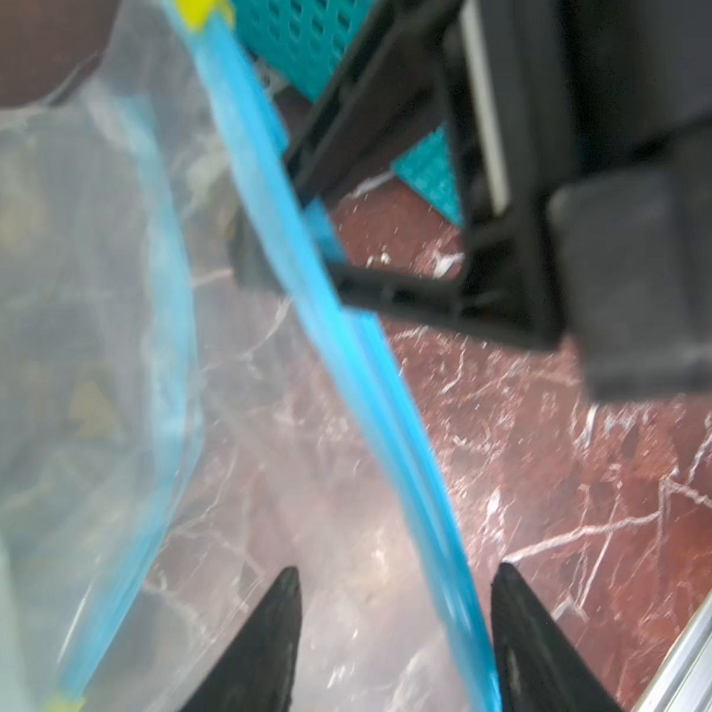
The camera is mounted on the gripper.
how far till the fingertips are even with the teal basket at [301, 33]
0.148 m

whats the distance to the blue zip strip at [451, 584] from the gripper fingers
0.014 m

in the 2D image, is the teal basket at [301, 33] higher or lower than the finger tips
Higher

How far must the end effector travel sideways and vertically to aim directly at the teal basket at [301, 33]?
Left 0.041 m / up 0.126 m

